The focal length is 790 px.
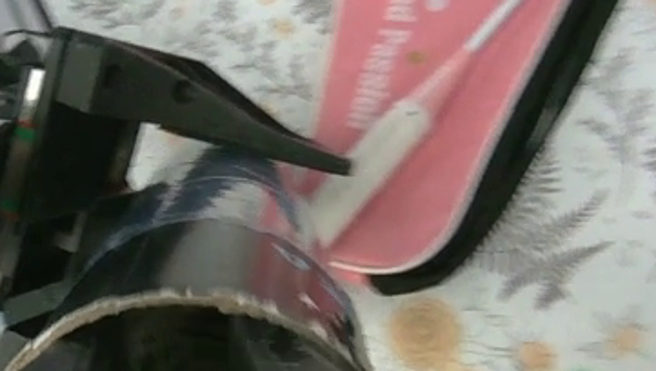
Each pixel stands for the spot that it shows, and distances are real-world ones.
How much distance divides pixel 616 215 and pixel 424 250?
99 mm

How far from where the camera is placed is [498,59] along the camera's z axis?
465mm

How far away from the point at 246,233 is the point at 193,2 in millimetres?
446

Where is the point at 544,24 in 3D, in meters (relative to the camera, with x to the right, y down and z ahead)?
(0.116, -0.089, 0.465)

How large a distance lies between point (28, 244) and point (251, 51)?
314 millimetres

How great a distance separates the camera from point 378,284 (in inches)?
17.93

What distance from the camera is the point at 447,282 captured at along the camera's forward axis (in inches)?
17.75

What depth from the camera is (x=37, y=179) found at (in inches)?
9.04

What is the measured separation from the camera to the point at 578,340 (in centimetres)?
42.3

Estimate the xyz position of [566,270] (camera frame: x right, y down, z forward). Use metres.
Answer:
(0.120, 0.044, 0.436)

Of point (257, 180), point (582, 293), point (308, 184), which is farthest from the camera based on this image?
point (308, 184)

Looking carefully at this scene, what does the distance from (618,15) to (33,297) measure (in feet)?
1.192

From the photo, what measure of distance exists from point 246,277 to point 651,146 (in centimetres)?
36.6

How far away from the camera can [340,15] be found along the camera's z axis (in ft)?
1.673

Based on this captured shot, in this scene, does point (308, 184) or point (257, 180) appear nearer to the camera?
point (257, 180)

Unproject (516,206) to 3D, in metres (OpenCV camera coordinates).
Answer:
(0.100, 0.012, 0.454)

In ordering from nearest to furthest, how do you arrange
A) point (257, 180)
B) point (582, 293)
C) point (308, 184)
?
point (257, 180) → point (582, 293) → point (308, 184)

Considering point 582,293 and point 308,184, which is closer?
point 582,293

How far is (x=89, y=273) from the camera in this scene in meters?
0.142

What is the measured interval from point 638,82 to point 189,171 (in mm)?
297

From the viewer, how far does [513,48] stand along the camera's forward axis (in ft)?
1.526

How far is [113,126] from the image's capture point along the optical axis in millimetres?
262
